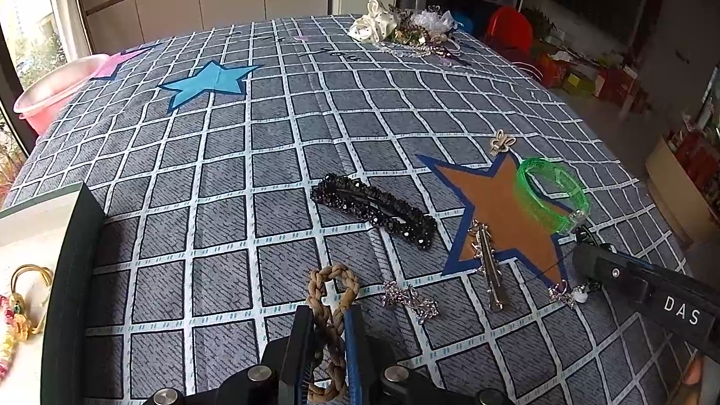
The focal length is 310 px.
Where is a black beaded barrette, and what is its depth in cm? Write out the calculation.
Pixel: (376, 211)
Edges: (318, 182), (435, 234)
Apparent size = √((435 - 318)² + (234 - 182)²) = 128 px
Actual size ≈ 8.1 cm
Depth = focal length × actual size / apparent size = 310 × 8.1 / 128 = 19.6 cm
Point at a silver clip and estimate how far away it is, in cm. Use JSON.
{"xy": [487, 263], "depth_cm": 16.4}
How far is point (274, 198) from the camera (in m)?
0.197
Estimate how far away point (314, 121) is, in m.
0.251
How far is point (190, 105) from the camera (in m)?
0.272
